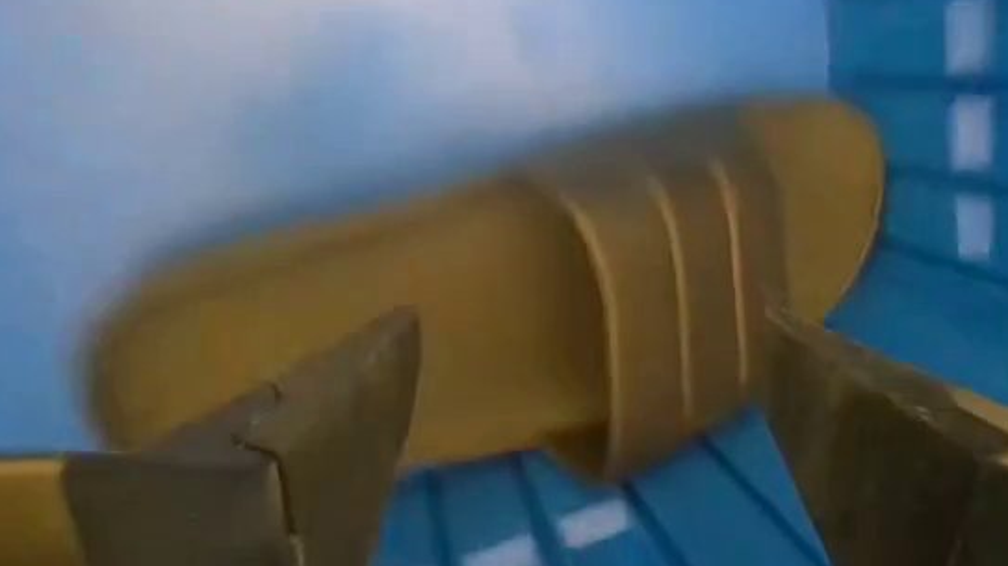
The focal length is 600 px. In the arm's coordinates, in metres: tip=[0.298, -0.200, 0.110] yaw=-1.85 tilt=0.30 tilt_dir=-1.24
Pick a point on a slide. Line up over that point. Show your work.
Slide: at (546, 318)
Spot straight below the gripper: (503, 269)
Offset right in the image ≈ 0.013 m
Offset up in the image ≈ -0.015 m
Image right, in the arm's axes = (cos(yaw), sin(yaw)) = (cos(-1.85), sin(-1.85)) = (-0.276, -0.961)
Image up, in the arm's axes = (-sin(yaw), cos(yaw)) = (0.961, -0.276)
Move = offset right × image right + offset up × image up = 0.013 × (-0.276, -0.961) + (-0.015) × (0.961, -0.276) = (-0.018, -0.008) m
New position = tip + move = (0.298, -0.200) + (-0.018, -0.008) = (0.280, -0.208) m
Length of the move = √((-0.018)² + (-0.008)²) = 0.01970 m
Lined up to begin with (within 0.02 m)? 0.01970 < 0.02, so yes
